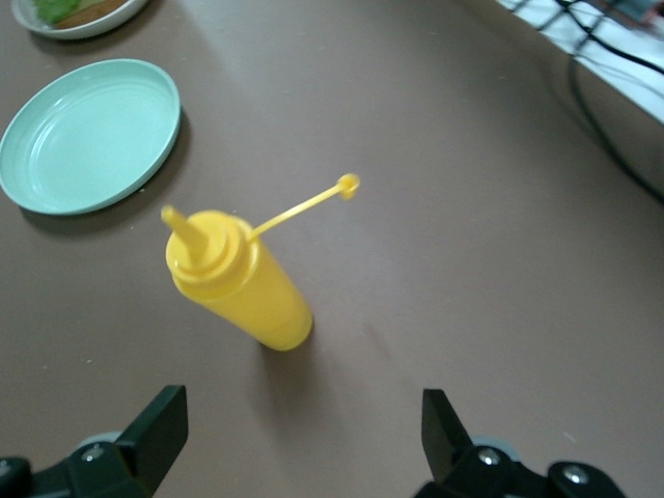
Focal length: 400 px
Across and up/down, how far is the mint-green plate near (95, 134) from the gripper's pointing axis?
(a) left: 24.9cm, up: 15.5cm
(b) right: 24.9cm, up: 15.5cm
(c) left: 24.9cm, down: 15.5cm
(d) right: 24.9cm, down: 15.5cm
(a) left: 24.9cm, up: 15.5cm
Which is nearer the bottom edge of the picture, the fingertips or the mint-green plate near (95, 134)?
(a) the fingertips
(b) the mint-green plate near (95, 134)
(a) the fingertips
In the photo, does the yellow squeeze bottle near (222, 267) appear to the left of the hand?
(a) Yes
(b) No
(a) Yes
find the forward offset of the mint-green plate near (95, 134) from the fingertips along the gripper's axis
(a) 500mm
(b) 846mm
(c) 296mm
(c) 296mm
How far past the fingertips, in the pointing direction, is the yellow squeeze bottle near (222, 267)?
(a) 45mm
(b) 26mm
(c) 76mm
(b) 26mm
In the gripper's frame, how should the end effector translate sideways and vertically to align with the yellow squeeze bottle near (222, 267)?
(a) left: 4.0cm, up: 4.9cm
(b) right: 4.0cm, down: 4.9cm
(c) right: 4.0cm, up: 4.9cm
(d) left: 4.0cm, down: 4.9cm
(a) left: 4.0cm, up: 4.9cm
